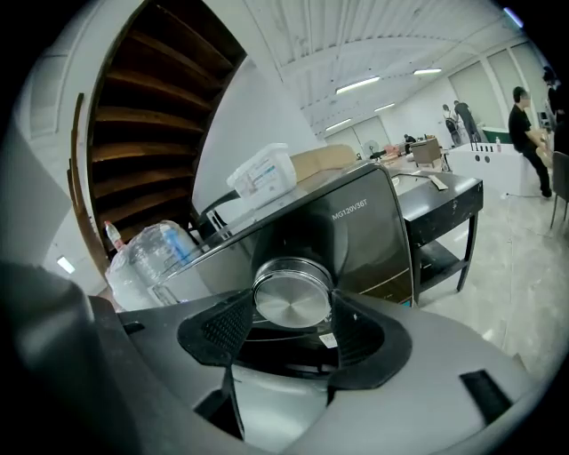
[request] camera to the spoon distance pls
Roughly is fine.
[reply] I can't tell, because I don't see any spoon.
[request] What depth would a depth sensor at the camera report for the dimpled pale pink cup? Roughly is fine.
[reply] I don't see the dimpled pale pink cup anywhere in the frame.
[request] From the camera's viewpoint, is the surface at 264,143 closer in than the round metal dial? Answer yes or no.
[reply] No
